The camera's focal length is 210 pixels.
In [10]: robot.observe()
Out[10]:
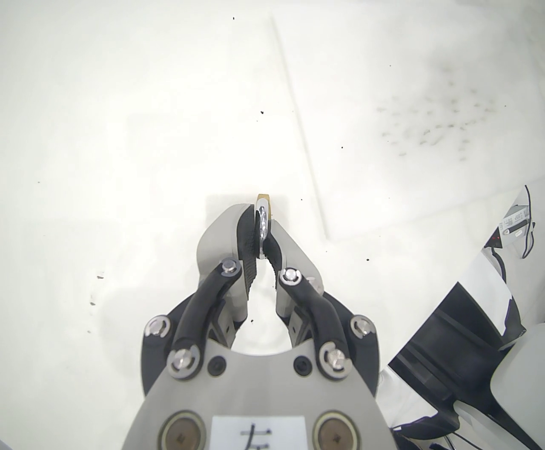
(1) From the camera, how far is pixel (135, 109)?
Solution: ~15.4 cm
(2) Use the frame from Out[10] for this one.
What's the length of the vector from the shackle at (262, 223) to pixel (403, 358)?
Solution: ~76.8 cm
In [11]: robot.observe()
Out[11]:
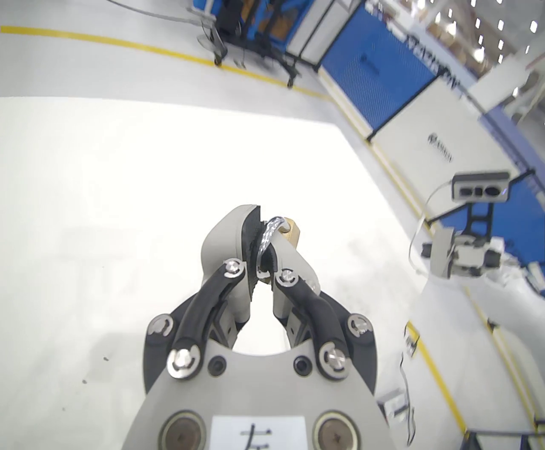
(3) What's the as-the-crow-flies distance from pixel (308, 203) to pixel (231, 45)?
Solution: ~261.4 cm
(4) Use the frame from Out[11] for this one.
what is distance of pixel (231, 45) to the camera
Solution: ~214.8 cm
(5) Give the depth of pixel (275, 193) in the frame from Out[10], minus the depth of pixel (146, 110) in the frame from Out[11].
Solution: -15.2 cm
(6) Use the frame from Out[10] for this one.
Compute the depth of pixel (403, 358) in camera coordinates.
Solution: ~60.2 cm
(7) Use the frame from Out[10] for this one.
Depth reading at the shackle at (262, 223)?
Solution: ~12.1 cm
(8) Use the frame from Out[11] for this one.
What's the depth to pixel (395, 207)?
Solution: ~247.2 cm
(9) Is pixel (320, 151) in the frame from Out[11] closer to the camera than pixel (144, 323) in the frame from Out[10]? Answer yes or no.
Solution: no
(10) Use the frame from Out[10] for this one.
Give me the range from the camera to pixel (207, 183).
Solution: ~16.5 cm
